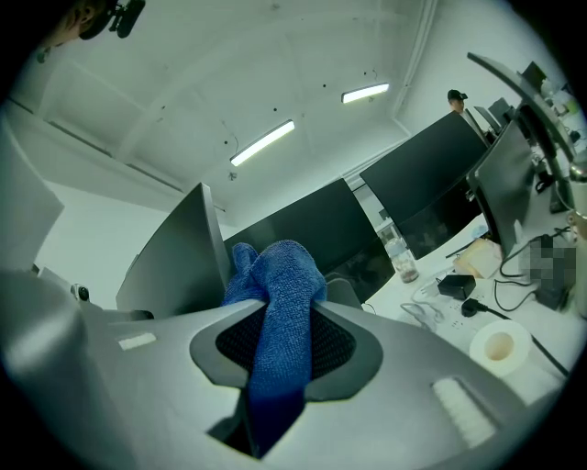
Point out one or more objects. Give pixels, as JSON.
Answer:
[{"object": "blue terry cloth", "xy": [274, 274]}]

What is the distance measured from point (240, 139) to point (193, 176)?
122.4 centimetres

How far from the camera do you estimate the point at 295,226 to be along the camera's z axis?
1.351ft

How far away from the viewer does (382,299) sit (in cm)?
46.1

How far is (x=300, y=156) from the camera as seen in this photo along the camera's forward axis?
10.571ft

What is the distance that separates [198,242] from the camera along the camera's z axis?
11.7cm

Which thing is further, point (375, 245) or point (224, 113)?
point (224, 113)

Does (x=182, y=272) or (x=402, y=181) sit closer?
(x=182, y=272)

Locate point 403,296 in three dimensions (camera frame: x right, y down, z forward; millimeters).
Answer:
(391, 230, 389)

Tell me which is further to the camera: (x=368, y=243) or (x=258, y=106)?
(x=258, y=106)

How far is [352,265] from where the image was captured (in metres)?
0.378

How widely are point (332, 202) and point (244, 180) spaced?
3.275m

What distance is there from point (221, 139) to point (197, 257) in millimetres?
2838

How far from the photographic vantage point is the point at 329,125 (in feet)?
8.868

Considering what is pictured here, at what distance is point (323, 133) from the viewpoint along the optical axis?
9.396 ft

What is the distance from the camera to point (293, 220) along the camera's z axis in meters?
0.414

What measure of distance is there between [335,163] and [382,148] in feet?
4.097

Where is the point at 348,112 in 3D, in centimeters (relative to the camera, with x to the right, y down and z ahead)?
(129.6, -274.9, 249.5)
